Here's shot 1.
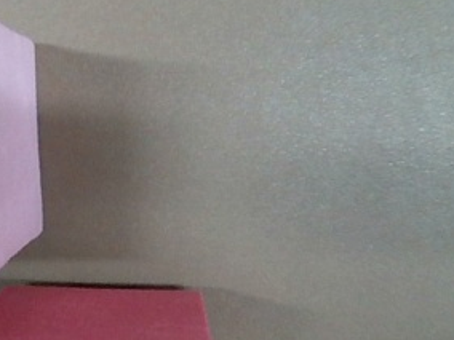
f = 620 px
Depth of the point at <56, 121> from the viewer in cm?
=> 18.8
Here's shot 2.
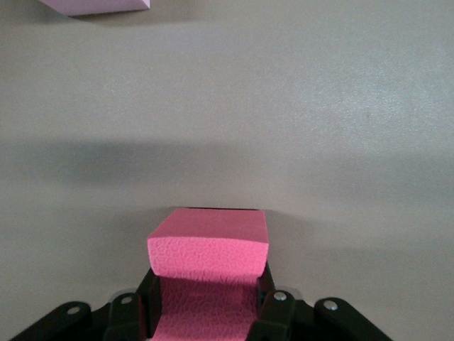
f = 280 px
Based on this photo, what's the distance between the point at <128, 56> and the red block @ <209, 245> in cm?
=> 14.0
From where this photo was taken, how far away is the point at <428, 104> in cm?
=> 17.7
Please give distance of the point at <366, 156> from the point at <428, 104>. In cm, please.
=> 5.0
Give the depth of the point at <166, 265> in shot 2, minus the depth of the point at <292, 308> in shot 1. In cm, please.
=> -6.8
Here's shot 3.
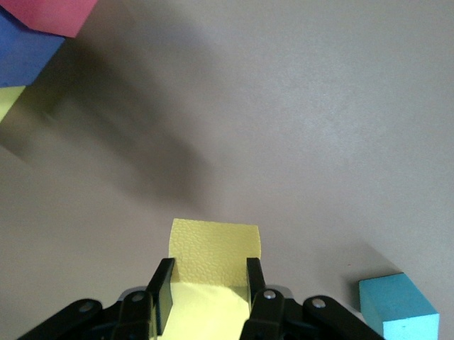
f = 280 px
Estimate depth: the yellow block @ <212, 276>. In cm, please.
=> 15.1
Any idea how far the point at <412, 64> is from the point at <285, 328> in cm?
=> 26.6
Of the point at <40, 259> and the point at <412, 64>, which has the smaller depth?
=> point at <412, 64>
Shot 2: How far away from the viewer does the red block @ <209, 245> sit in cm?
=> 12.8
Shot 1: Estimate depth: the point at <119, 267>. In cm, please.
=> 19.3
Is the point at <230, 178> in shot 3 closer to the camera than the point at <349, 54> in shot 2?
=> no
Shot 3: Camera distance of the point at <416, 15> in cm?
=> 24.0
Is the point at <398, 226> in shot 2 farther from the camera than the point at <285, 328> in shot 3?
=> yes
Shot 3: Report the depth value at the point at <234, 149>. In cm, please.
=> 28.5
